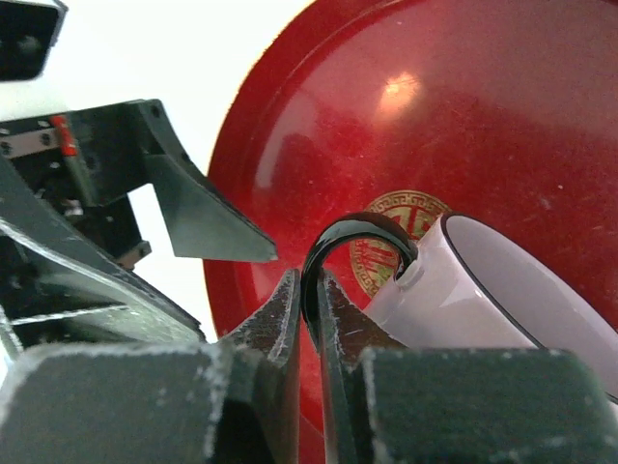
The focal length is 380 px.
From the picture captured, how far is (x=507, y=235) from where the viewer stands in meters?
0.175

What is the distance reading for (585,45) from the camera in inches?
6.07

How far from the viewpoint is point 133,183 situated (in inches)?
8.56

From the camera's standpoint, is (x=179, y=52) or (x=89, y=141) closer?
(x=89, y=141)

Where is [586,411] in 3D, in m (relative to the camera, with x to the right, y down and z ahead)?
(0.023, 0.015, 0.032)

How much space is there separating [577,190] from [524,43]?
2.76 inches

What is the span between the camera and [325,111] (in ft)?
0.764

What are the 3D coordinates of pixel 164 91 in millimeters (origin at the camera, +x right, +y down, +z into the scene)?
(-136, -131, 343)

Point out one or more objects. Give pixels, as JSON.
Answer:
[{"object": "mug", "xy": [454, 285]}]

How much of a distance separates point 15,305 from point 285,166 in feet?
0.534

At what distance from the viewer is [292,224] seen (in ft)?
0.829

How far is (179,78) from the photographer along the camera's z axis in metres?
0.330

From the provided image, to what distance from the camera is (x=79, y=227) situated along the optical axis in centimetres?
18.7

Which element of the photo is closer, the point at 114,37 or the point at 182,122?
the point at 182,122

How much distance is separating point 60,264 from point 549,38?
0.739 ft

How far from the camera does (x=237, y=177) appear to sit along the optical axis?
0.278 m

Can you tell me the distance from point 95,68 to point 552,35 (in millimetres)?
451
